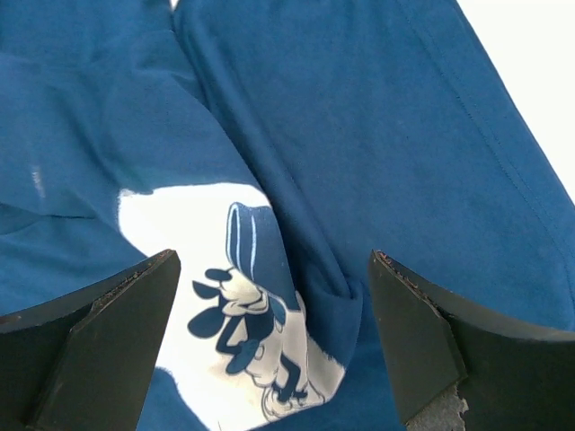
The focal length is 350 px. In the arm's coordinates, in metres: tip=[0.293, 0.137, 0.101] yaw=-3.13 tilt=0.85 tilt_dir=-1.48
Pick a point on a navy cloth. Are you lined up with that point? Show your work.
Navy cloth: pixel (296, 136)
Going straight down, the gripper lands at: (282, 250)
Offset right in the image ≈ 0.004 m
Offset up in the image ≈ 0.069 m
Image right, in the arm's axes = (cos(yaw), sin(yaw)) = (cos(-3.13), sin(-3.13)) = (-1.000, -0.012)
Image up, in the arm's axes = (-sin(yaw), cos(yaw)) = (0.012, -1.000)
Move = offset right * image right + offset up * image up = 0.004 * (-1.000, -0.012) + 0.069 * (0.012, -1.000) = (-0.003, -0.069) m
Goal = tip + move = (0.293, 0.137) + (-0.003, -0.069) = (0.290, 0.068) m
Distance to move = sqrt((-0.003)^2 + (-0.069)^2) = 0.069 m
Lined up (within 0.02 m)? 0.069 >= 0.02, so no
